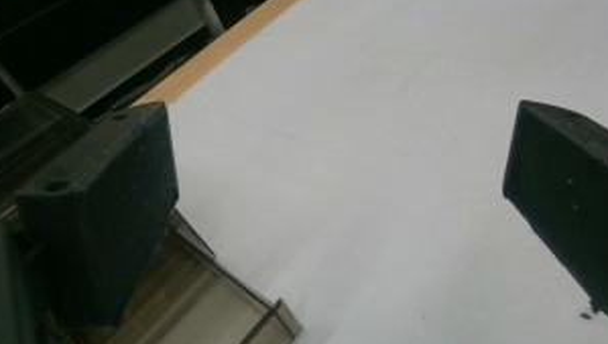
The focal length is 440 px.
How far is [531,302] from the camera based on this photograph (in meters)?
0.190

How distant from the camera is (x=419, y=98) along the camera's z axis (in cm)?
31.1

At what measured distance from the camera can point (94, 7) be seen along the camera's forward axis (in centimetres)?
140.7

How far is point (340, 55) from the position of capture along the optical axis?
1.281 feet

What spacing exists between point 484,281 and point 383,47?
234 mm

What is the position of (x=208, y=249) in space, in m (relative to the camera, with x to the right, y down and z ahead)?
(-0.058, 0.047, 0.274)

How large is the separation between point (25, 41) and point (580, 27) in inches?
57.25

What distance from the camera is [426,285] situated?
212 millimetres

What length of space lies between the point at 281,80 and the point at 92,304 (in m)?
0.337

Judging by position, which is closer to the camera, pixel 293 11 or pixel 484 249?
pixel 484 249

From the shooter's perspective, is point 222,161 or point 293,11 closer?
point 222,161

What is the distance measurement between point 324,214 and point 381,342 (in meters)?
0.086

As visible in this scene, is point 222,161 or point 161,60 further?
point 161,60

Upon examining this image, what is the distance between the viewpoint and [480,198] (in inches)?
9.28

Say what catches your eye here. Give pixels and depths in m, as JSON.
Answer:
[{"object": "box", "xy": [224, 318], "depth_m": 0.238}]

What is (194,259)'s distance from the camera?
27.4 centimetres

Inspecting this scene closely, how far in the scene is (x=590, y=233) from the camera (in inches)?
3.04

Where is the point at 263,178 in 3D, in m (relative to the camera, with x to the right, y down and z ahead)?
(-0.028, 0.004, 0.309)
